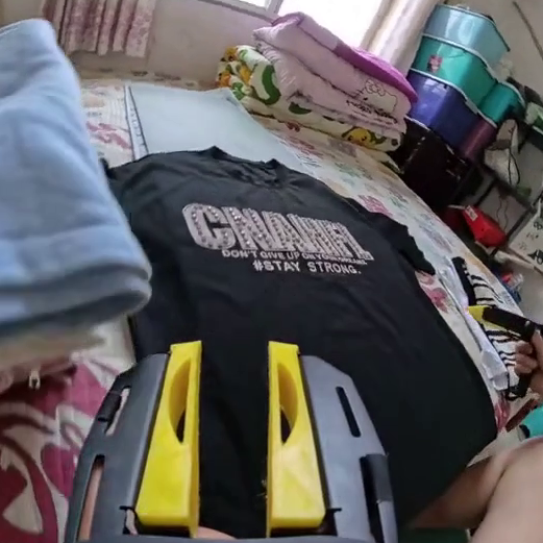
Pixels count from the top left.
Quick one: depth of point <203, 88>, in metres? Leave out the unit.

1.550

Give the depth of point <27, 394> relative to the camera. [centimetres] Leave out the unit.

17.1

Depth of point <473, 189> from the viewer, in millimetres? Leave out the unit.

2094

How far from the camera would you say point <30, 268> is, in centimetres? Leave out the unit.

9.6

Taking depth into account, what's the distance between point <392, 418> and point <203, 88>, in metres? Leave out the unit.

1.842

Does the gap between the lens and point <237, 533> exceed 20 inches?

No

